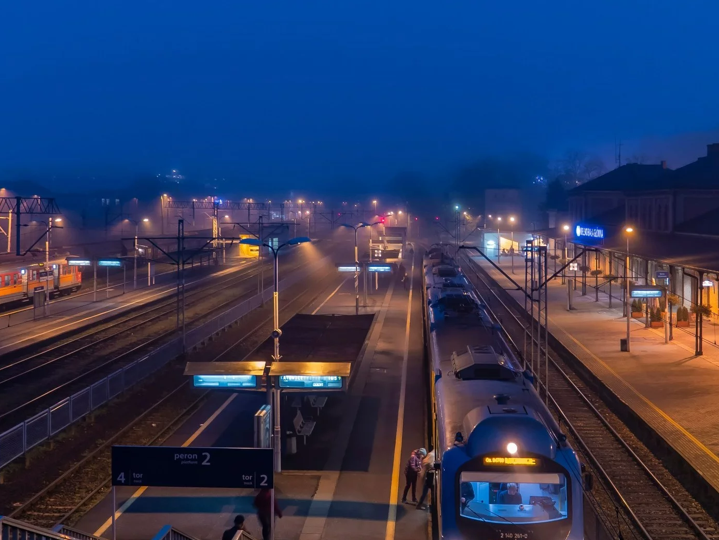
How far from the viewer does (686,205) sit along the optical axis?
64.1 metres

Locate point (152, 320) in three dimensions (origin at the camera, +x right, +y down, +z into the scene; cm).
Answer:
(-1197, 299, 5478)

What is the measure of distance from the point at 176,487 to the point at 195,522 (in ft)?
7.38

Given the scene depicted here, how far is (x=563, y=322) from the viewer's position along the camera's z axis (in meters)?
53.7

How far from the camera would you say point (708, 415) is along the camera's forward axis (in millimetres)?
28194

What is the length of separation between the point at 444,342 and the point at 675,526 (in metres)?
7.17

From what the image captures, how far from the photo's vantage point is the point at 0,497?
2067 centimetres

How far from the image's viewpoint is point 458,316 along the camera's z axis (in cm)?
2770

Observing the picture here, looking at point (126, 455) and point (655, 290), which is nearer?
point (126, 455)

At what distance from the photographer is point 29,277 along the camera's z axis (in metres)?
65.2

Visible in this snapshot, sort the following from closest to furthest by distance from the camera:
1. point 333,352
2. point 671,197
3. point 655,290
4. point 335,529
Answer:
point 335,529, point 333,352, point 655,290, point 671,197

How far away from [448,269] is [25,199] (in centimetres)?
3522

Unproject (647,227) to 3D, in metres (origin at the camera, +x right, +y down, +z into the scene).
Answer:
(21.87, -3.17, 70.55)

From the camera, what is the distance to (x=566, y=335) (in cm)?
4793

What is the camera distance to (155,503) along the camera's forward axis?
1982cm

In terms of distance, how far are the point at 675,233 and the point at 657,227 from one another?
27.4 ft

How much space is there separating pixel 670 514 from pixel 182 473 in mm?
11115

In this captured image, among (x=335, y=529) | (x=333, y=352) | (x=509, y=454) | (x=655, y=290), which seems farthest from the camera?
(x=655, y=290)

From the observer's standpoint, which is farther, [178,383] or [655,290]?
[655,290]

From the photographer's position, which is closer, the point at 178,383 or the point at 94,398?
the point at 94,398

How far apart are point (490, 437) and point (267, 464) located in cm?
351

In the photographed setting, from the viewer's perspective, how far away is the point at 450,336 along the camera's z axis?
24.1 metres

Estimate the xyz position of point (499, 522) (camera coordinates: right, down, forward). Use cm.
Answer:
(214, 385, 1403)
